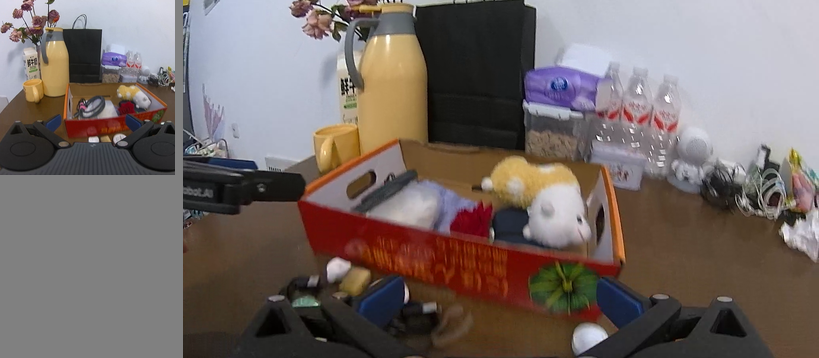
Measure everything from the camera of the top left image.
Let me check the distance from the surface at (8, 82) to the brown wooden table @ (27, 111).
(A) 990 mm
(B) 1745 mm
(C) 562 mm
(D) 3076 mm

(C) 562 mm

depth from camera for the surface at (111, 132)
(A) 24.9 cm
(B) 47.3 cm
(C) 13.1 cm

(A) 24.9 cm

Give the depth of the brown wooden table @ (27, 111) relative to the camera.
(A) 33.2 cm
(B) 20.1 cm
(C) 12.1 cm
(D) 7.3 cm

(A) 33.2 cm

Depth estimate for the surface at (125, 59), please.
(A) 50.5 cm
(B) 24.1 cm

(A) 50.5 cm

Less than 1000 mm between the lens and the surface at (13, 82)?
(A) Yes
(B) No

(A) Yes

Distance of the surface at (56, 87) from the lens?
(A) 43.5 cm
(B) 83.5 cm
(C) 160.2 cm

(A) 43.5 cm

